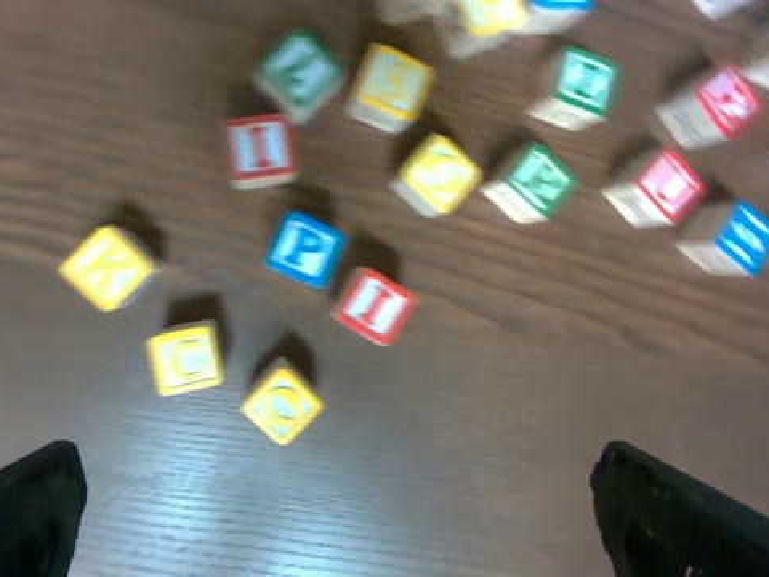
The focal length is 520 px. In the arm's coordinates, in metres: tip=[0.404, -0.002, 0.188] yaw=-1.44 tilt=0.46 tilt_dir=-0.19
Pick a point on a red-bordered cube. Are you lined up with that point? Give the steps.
Red-bordered cube: at (378, 302)
Spot straight below the gripper: (278, 341)
Error right in the image ≈ 0.050 m
Error up in the image ≈ 0.024 m
Image right, in the arm's axes = (cos(yaw), sin(yaw)) = (cos(-1.44), sin(-1.44)) = (0.130, -0.991)
Image up, in the arm's axes = (-sin(yaw), cos(yaw)) = (0.991, 0.130)
Move = error right · image right + error up · image up = 0.050 · (0.130, -0.991) + 0.024 · (0.991, 0.130) = (0.030, -0.046) m
Target = tip + move = (0.404, -0.002) + (0.030, -0.046) = (0.434, -0.048) m
Distance to move = √(0.030² + (-0.046)²) = 0.055 m
Lined up (within 0.02 m)? 0.055 ≥ 0.02, so no
